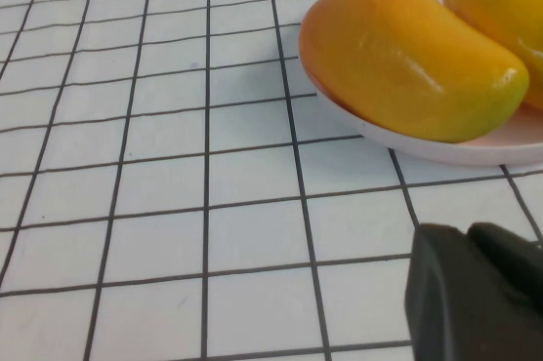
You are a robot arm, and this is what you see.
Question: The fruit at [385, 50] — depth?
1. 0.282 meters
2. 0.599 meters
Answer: 1.

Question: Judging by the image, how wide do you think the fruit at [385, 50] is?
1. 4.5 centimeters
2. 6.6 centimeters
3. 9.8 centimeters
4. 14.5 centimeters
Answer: 2.

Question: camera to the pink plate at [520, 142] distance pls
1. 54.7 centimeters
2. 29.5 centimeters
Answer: 2.

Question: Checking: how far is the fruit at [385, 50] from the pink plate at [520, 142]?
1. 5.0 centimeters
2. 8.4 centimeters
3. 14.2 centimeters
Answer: 2.

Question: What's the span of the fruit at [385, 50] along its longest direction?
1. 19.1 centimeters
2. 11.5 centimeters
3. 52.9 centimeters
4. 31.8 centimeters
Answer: 2.

